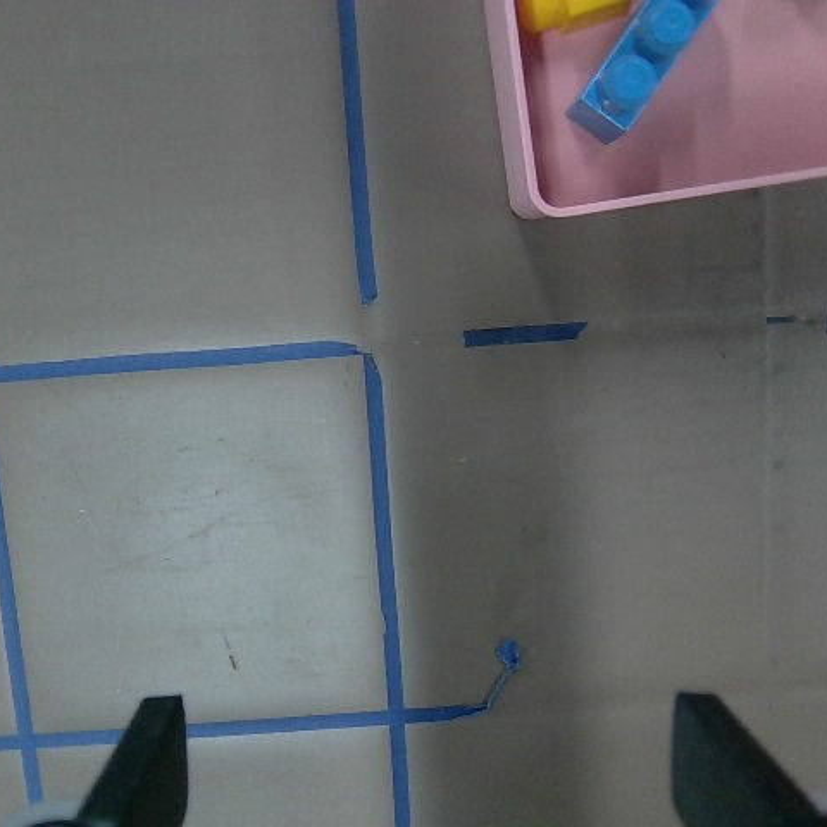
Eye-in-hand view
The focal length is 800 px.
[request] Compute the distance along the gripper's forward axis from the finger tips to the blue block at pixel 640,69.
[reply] About 26.6 cm, forward only.
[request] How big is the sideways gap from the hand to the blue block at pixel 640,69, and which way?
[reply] 12.0 cm to the right to line up with the blue block at pixel 640,69.
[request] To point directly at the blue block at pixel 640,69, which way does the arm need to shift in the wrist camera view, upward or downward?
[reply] Up in the wrist-cam view.
